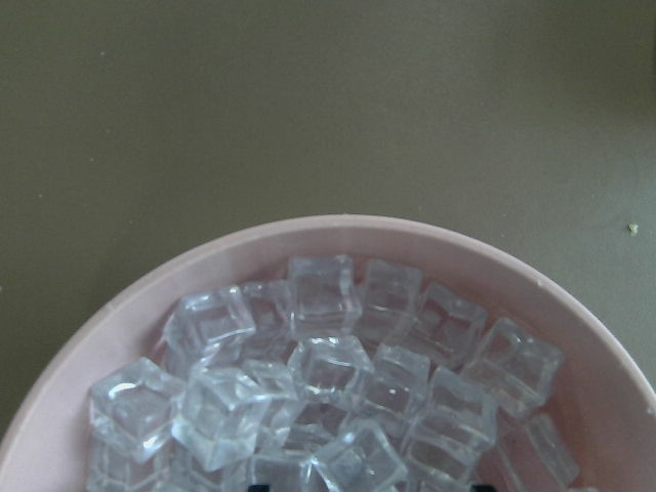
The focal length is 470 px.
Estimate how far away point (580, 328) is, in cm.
13.9
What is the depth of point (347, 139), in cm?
23.9
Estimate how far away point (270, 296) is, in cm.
16.6
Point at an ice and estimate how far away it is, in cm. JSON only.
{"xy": [135, 402], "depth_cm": 15.2}
